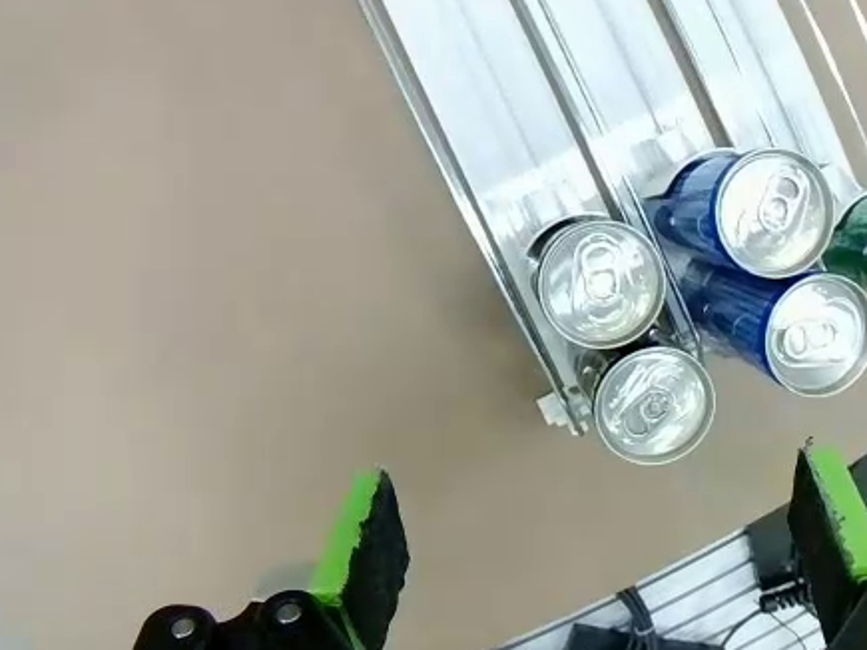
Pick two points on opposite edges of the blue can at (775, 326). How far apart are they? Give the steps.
True span ≈ 4.1 cm
Endpoints: (771, 378), (780, 279)
Apparent span = √((780 − 771)² + (378 − 279)²) = 99 px
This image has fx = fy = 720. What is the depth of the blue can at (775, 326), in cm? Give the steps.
Depth = focal length × true span ÷ apparent span = 720 × 4.1 ÷ 99 = 29.8 cm
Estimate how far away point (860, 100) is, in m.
0.415
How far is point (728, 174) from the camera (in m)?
0.271
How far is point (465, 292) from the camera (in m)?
0.408
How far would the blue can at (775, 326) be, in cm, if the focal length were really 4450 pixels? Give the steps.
Depth = focal length × true span ÷ apparent span = 4450 × 4.1 ÷ 99 = 184.3 cm
